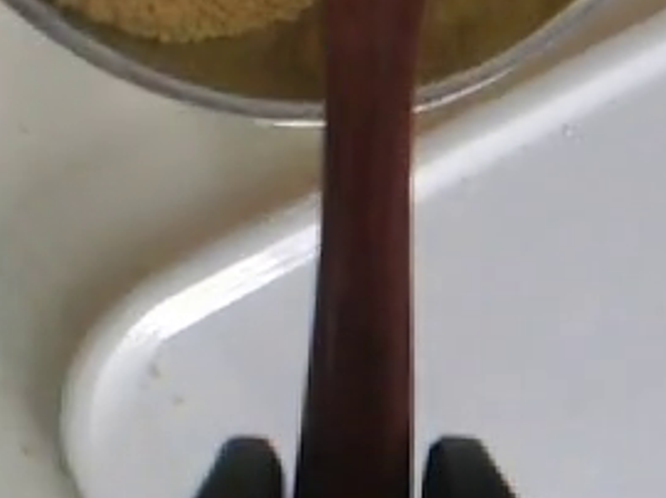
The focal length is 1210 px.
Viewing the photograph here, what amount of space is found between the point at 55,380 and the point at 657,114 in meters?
0.151

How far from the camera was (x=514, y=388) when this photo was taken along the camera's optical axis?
29.9 cm

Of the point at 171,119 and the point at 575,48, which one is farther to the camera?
the point at 575,48

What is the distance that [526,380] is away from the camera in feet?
0.987

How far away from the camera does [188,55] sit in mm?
168

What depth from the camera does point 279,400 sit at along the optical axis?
0.882 feet

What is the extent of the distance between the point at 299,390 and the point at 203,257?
47 millimetres

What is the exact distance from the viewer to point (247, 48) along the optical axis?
0.179 m

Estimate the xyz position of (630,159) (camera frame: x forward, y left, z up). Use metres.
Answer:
(0.288, -0.071, 0.022)

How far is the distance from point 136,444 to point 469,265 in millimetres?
84

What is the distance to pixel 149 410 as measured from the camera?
254mm

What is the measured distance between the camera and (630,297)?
306 millimetres

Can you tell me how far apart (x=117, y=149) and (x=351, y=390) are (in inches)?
5.33

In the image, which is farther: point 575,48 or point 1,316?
point 575,48

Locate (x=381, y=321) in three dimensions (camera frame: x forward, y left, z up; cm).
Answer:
(10.6, -0.4, -0.6)

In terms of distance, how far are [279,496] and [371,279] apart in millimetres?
20

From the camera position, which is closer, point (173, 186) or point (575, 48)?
point (173, 186)

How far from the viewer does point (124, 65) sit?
0.153 meters

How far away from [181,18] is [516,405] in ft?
0.533

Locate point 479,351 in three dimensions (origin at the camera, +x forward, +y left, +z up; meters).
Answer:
(0.290, -0.035, -0.024)

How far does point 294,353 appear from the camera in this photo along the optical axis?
10.44 inches
